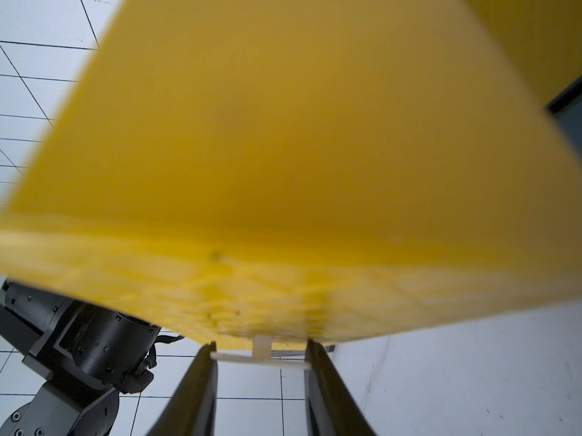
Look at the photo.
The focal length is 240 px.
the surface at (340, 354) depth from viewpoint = 0.528 m.
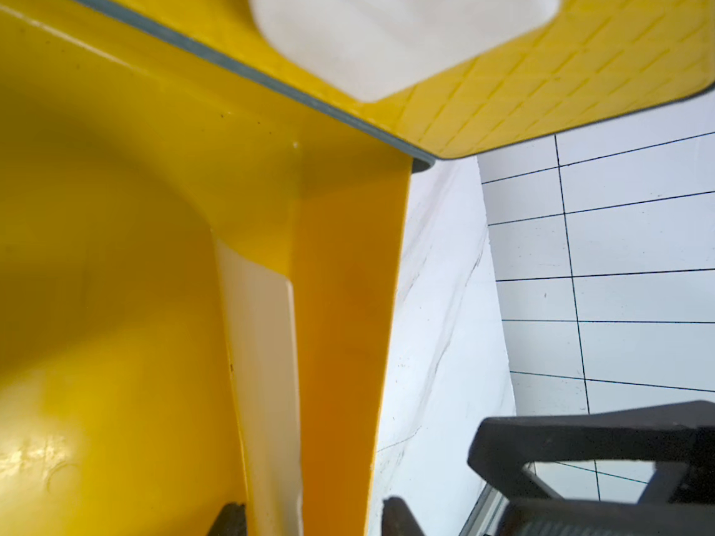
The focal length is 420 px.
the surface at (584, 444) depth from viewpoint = 0.134 m.
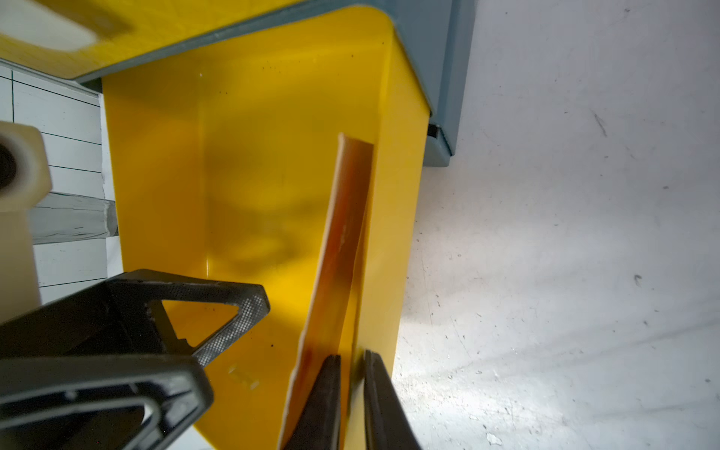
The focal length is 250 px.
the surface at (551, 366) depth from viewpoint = 0.158 m.
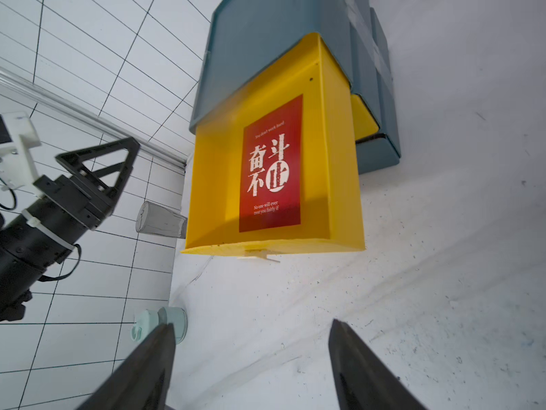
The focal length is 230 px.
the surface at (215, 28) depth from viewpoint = 0.337 m.
